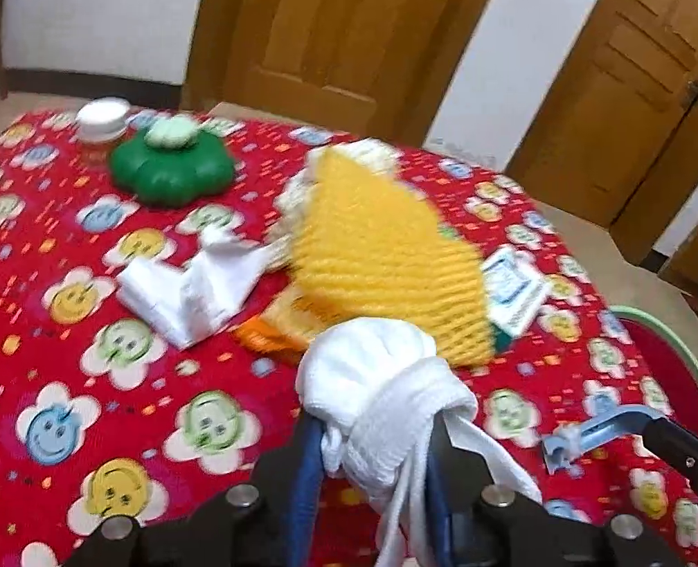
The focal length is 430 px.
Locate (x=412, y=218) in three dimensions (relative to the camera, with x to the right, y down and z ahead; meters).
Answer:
(0.032, -0.033, 0.215)

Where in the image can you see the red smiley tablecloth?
(1,374)

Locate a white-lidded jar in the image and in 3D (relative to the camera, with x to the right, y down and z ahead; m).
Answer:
(104, 119), at (-0.179, -0.121, 0.257)

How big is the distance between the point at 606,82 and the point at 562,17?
51.2cm

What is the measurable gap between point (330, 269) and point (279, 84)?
1720mm

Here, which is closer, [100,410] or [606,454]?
[100,410]

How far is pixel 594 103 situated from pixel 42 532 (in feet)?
6.974

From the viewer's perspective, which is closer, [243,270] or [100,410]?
[100,410]

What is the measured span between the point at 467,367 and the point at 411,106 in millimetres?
1527

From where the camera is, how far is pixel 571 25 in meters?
1.185

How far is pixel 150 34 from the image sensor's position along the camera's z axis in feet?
4.300

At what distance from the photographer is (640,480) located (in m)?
0.202

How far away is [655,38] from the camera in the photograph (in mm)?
1308

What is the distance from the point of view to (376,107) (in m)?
1.692

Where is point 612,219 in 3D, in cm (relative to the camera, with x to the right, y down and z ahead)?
(143.8, -37.4, 200.6)

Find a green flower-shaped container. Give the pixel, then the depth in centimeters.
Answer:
(171, 164), 26.4 centimeters

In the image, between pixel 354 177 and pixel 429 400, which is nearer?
pixel 429 400

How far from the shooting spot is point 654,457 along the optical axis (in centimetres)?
21.9

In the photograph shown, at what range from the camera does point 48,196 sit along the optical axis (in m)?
0.240

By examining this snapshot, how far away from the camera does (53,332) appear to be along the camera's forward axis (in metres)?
0.174
